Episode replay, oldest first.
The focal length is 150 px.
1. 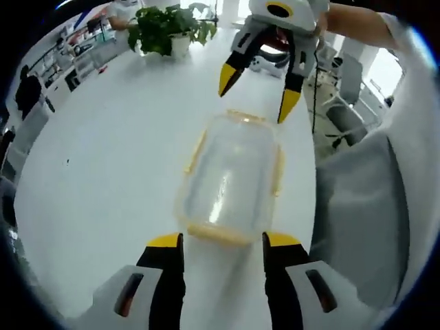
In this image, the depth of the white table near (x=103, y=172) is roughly 22.3 centimetres.
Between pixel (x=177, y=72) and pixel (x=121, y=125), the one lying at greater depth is pixel (x=177, y=72).
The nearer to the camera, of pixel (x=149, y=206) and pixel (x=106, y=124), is pixel (x=149, y=206).
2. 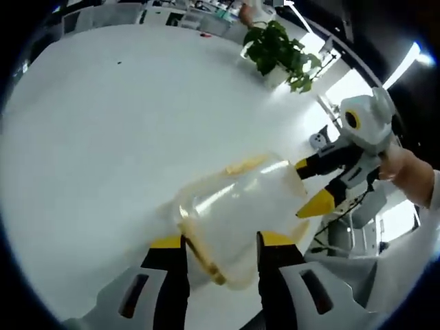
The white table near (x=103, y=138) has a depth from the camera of 15.5 centimetres.
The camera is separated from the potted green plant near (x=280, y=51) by 39.3 centimetres.
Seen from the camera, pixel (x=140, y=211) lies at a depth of 14.7 centimetres.
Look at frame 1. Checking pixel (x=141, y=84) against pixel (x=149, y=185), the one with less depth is pixel (x=149, y=185).
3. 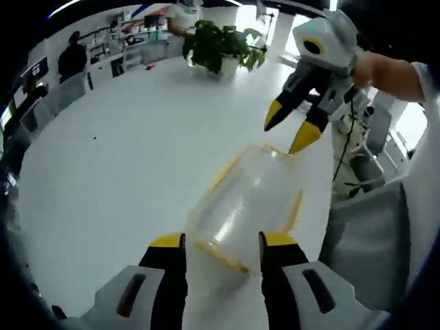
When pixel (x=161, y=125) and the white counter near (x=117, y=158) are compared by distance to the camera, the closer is the white counter near (x=117, y=158).
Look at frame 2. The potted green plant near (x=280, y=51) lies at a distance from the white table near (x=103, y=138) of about 59.8 centimetres.
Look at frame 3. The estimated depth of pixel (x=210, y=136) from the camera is 33.3 centimetres.
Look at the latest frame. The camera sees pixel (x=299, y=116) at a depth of 47.0 centimetres.
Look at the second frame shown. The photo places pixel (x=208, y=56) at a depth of 45.2 centimetres.
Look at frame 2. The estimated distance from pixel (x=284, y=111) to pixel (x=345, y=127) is 40.1 centimetres.
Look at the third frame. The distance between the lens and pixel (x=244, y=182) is 26.7 centimetres.
